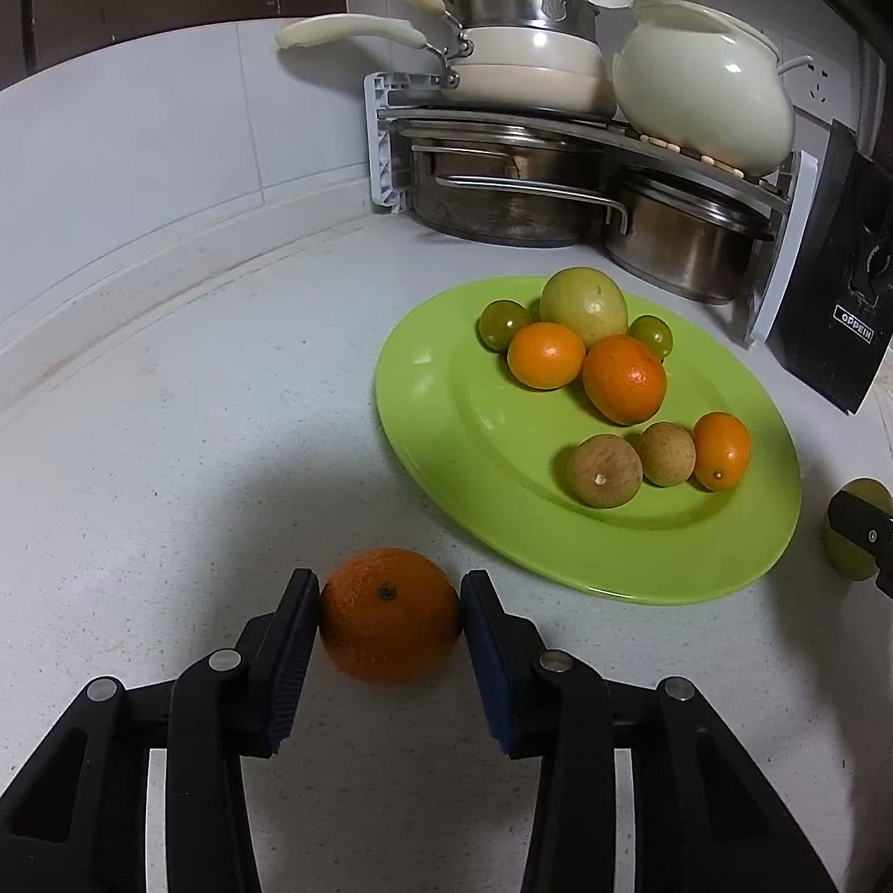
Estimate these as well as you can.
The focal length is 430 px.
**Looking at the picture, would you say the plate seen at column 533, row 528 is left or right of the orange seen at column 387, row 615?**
right

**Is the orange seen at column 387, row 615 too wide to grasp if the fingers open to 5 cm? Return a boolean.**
false

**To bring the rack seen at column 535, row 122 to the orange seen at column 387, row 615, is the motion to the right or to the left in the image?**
left

